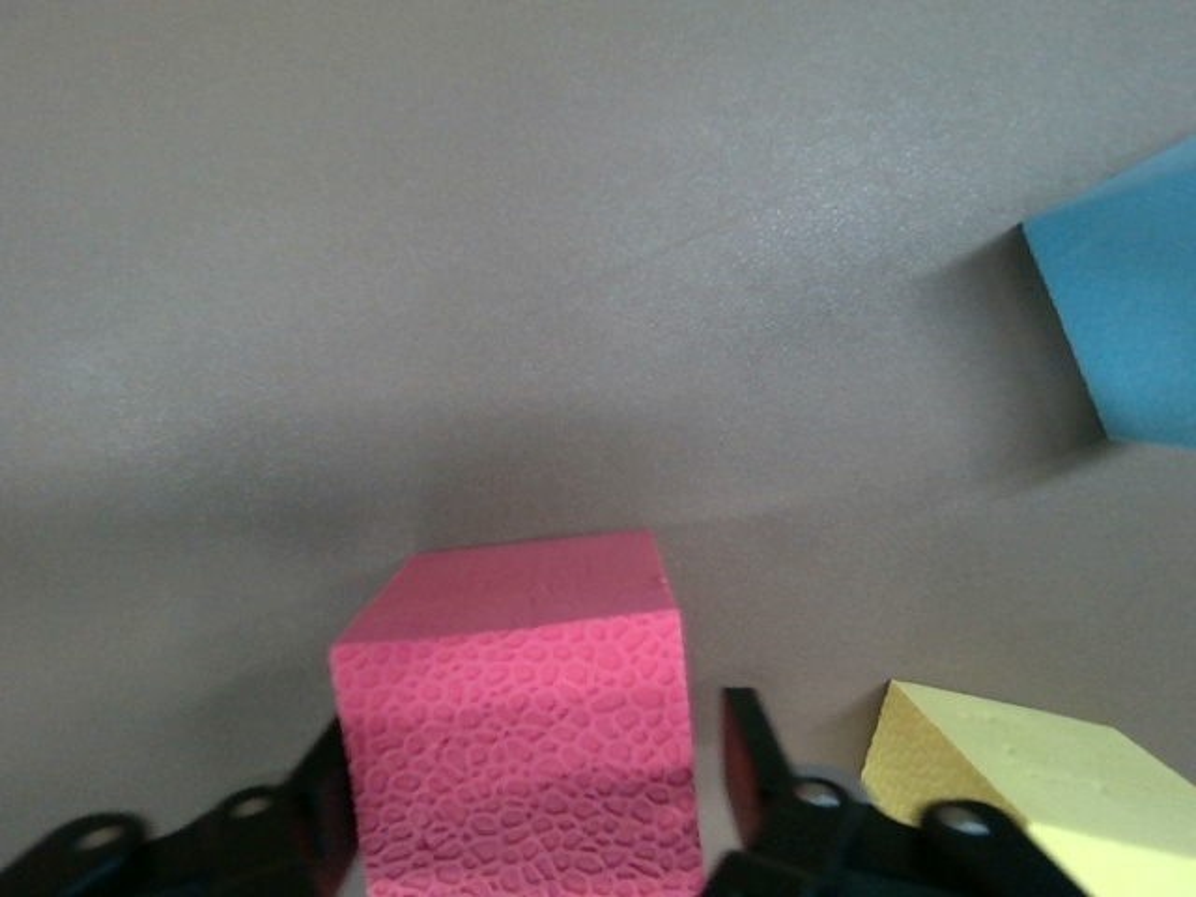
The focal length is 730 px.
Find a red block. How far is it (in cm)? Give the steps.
Position in the image: (512, 699)
Endpoints: (347, 745), (687, 711)
Span in the image = √((687 - 347)² + (745 - 711)²) = 342 px
Real span ≈ 5.8 cm
Distance = focal length · real span / span in the image = 730 · 5.8 / 342 = 12.4 cm
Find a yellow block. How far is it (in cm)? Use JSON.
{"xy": [1086, 793], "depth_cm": 15.0}
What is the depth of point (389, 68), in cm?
16.6
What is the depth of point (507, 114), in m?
0.168
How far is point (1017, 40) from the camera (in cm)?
16.9
